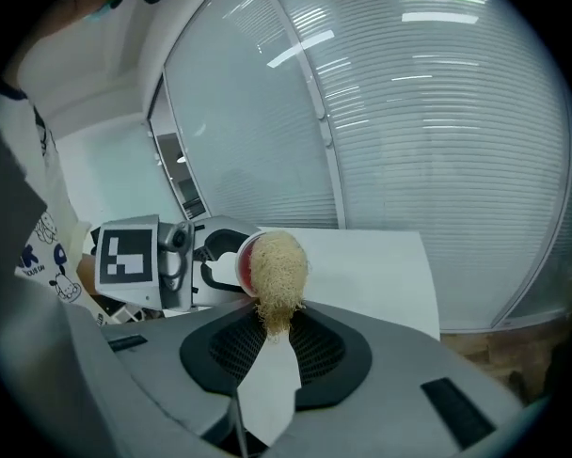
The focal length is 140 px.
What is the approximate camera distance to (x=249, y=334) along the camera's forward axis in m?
0.081

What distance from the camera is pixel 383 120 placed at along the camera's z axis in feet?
1.017

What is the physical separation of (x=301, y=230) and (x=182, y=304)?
1.709 ft

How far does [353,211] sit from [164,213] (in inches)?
77.98

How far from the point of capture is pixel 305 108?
0.405 meters

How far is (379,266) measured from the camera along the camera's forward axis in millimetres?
322

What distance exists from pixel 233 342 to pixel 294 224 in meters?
0.656

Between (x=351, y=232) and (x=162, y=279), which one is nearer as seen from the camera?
(x=162, y=279)

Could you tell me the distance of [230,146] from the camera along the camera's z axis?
2.171 ft

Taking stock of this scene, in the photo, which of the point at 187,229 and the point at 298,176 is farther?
the point at 298,176

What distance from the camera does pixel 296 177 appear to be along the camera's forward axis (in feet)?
1.888

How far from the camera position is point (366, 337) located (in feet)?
0.171

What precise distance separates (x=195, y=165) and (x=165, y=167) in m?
1.076

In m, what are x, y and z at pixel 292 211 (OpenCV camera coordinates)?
(0.030, -0.086, 0.676)

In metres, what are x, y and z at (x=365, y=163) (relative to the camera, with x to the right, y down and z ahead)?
(0.262, -0.215, 0.407)

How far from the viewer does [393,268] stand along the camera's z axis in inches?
11.82

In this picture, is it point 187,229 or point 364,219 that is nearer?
point 187,229
